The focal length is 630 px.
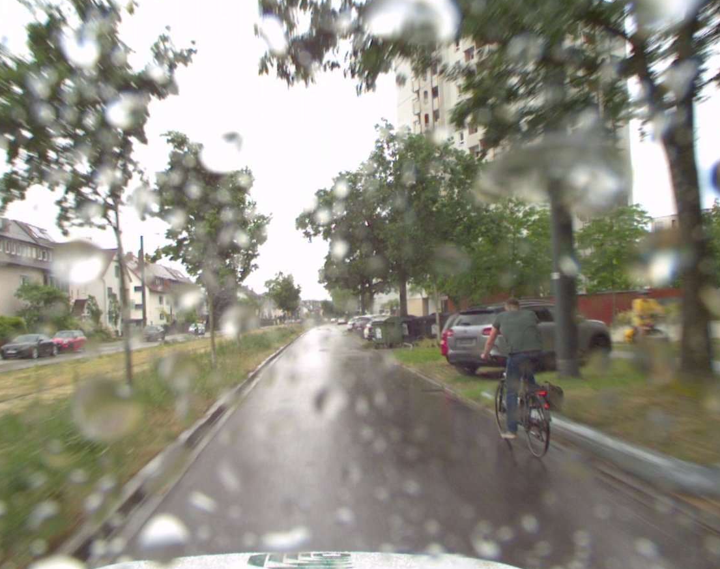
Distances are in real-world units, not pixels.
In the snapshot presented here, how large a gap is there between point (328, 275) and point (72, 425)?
163ft

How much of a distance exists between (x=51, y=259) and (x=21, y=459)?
59034 mm

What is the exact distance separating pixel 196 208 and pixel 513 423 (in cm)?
1122

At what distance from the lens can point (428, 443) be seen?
7399 millimetres

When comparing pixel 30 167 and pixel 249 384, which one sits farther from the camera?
pixel 249 384

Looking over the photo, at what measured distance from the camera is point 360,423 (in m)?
8.77

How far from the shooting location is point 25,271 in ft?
167

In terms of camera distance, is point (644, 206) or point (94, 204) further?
point (644, 206)

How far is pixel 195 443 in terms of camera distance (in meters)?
7.52

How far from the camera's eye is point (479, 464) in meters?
6.55

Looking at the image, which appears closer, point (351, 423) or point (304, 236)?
point (351, 423)

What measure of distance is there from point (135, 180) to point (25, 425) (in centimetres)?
384

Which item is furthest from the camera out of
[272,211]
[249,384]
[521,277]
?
[521,277]

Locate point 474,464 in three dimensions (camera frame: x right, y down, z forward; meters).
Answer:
(1.13, 1.83, 6.59)

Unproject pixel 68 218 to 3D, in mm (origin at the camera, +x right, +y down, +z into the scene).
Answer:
(-3926, -864, 8071)

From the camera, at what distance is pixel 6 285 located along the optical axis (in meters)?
47.5

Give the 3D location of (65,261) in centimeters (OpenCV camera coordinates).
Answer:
(-2868, -224, 5831)

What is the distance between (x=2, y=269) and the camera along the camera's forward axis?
1852 inches

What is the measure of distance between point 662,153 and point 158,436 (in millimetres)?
6936

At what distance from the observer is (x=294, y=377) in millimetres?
15617

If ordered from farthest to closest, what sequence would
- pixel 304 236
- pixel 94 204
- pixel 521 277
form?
pixel 521 277 → pixel 304 236 → pixel 94 204

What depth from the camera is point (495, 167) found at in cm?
1024

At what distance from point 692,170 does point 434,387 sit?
22.8ft
